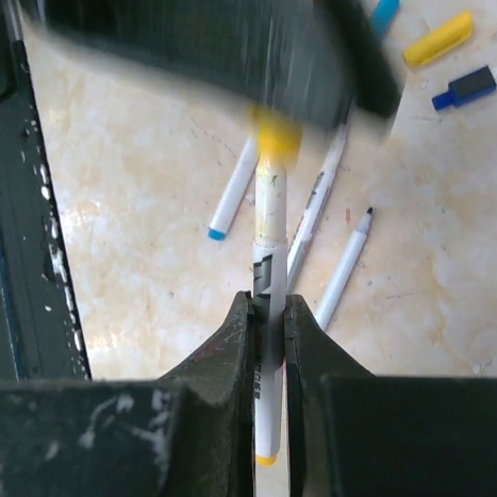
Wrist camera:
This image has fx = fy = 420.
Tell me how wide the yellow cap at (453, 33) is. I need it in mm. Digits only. 15
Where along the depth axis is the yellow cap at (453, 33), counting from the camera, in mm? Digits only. 239
